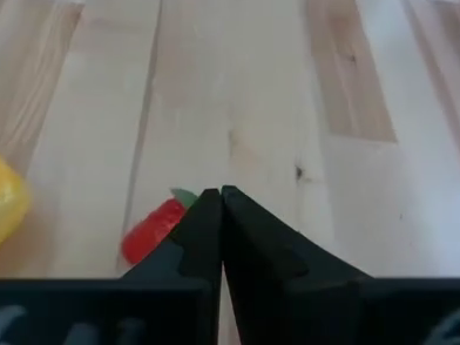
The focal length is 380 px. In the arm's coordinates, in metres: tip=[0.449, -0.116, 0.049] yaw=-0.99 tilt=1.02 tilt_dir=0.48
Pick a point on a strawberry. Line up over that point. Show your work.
Strawberry: pixel (149, 232)
Going straight down, the gripper lands at: (190, 262)
Offset right in the image ≈ -0.016 m
Offset up in the image ≈ 0.006 m
Image right, in the arm's axes = (cos(yaw), sin(yaw)) = (cos(-0.99), sin(-0.99)) = (0.549, -0.836)
Image up, in the arm's axes = (-sin(yaw), cos(yaw)) = (0.836, 0.549)
Move = offset right × image right + offset up × image up = -0.016 × (0.549, -0.836) + 0.006 × (0.836, 0.549) = (-0.004, 0.017) m
New position = tip + move = (0.449, -0.116) + (-0.004, 0.017) = (0.445, -0.099) m
Distance to move = √((-0.004)² + 0.017²) = 0.017 m
Lined up before the move (within 0.02 m)? 0.017 < 0.02, so yes
